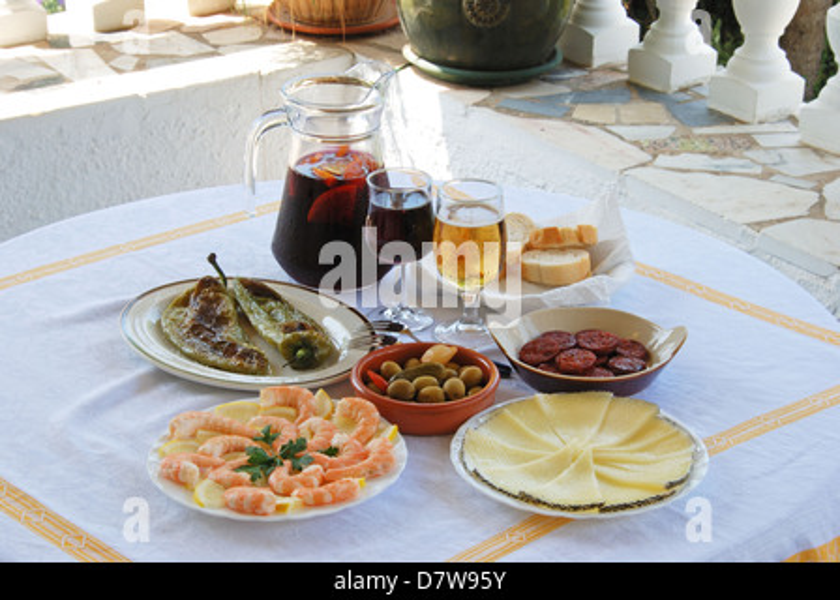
(1) What's the biggest dimension of the ceramic bowl near <585, 321> in feet?
Solution: 0.5
(2) Can you tell whether the glass pitcher is broader than 0.2 feet? Return a boolean.
Solution: true
(3) Report the longest visible dimension of the white ceramic plate near <291, 516>. I need it in feet.
Solution: 0.6
(4) Quick check: width of the stemmed glass near <469, 252> in feet?
Solution: 0.2
